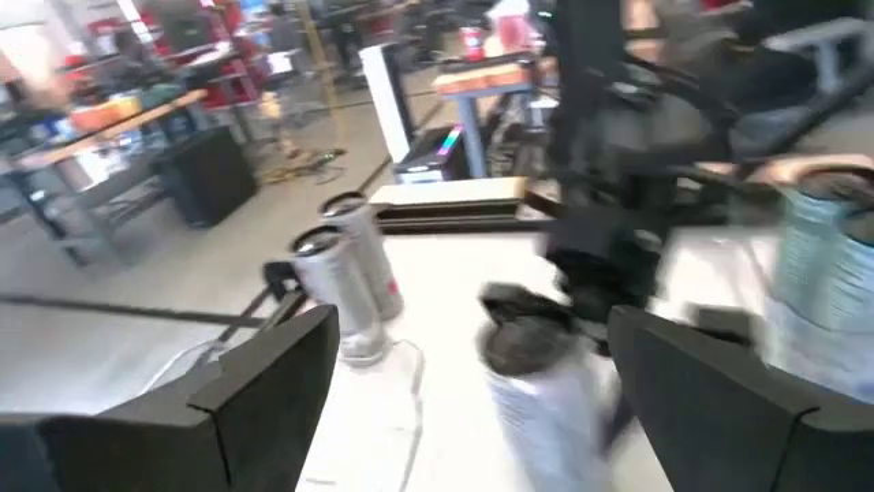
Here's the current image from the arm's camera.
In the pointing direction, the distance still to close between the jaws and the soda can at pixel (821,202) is 189 millimetres.
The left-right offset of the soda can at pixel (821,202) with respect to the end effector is 244 millimetres to the right.
